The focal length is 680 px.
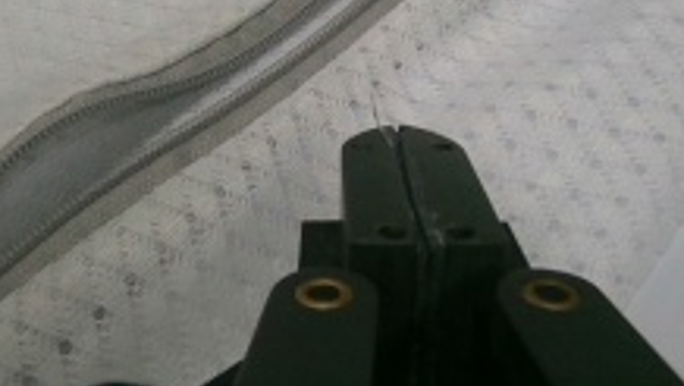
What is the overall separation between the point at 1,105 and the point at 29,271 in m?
0.030

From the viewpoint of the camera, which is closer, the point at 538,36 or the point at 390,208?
the point at 390,208

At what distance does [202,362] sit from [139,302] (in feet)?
0.037

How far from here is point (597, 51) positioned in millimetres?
120

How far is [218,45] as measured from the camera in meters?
0.106

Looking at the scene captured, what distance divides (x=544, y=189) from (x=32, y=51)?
93mm

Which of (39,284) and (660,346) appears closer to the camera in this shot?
(39,284)

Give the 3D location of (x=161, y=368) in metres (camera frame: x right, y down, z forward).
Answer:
(-0.023, 0.022, 0.088)

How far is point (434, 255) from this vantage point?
0.074 m

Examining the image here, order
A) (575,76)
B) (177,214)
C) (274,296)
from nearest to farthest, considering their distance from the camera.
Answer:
(274,296)
(177,214)
(575,76)

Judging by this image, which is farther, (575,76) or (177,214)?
(575,76)

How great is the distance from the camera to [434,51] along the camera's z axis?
11.6 cm

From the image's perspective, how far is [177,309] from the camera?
0.090 metres

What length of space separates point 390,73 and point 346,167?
29 mm

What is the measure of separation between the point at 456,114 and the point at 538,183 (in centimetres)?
1.7

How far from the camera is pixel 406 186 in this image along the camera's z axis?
8.6 centimetres

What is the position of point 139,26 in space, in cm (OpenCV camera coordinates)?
(-3.7, -3.0, 12.2)

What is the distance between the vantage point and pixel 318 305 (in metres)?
0.070

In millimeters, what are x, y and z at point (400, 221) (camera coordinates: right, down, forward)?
(7, 3, 78)

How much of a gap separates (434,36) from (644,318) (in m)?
0.059

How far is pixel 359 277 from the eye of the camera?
0.073m

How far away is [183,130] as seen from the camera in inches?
3.85

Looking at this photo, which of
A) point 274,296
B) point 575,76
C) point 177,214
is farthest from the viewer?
point 575,76
